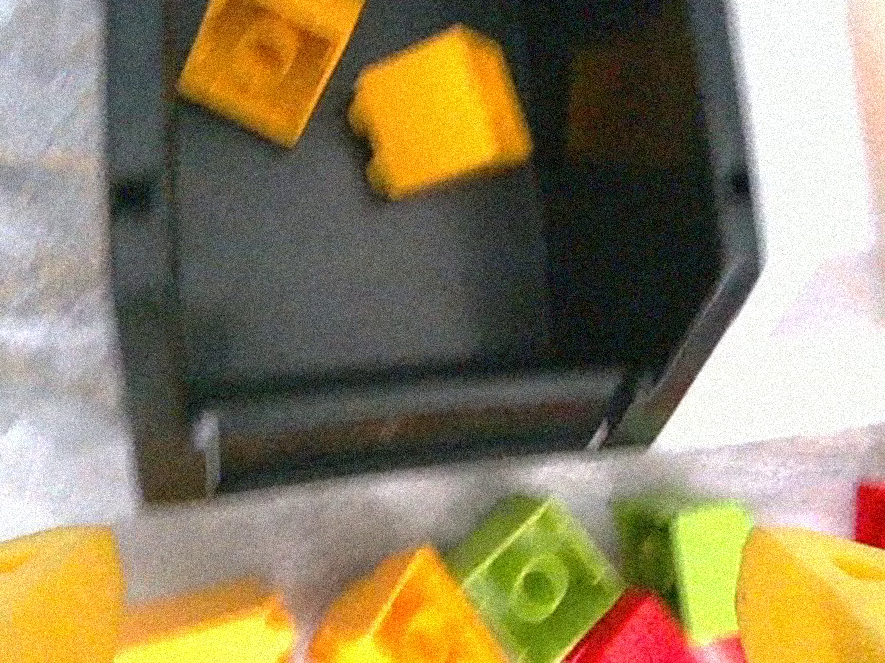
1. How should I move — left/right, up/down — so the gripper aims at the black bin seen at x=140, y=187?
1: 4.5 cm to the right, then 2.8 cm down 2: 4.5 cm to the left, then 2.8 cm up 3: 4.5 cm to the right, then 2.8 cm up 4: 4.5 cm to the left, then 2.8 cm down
2
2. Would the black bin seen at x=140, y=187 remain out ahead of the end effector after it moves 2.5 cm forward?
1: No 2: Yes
2
